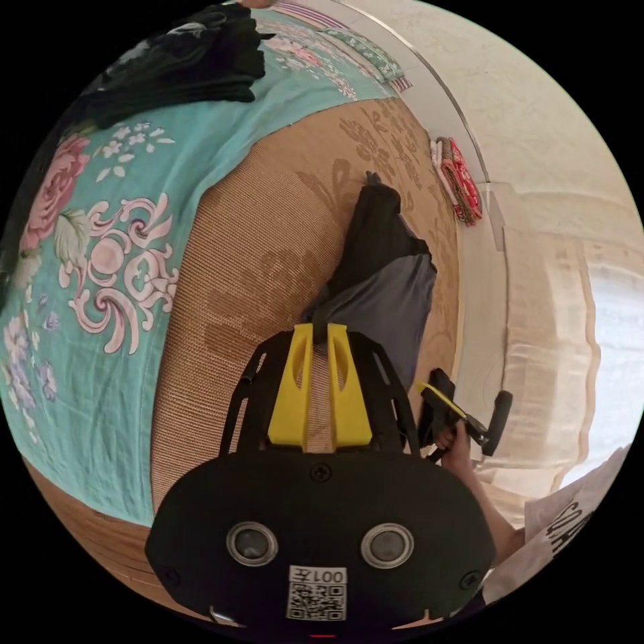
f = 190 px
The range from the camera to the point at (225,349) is 146 mm.
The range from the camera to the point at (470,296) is 854 mm.
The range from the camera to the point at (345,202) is 250 mm.
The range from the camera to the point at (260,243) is 166 mm.
